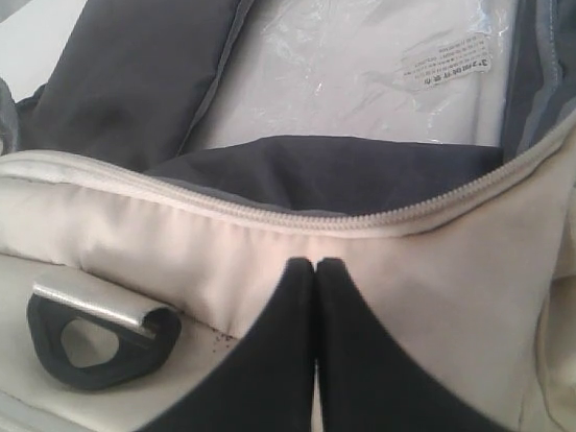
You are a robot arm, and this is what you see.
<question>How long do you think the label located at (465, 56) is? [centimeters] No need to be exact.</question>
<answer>My estimate is 5 cm.</answer>
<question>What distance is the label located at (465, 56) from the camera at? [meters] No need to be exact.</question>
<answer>It's 0.30 m away.</answer>
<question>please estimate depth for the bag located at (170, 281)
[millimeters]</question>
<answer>About 149 mm from the camera.</answer>
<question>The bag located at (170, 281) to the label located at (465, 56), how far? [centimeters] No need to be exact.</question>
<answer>They're about 22 cm apart.</answer>
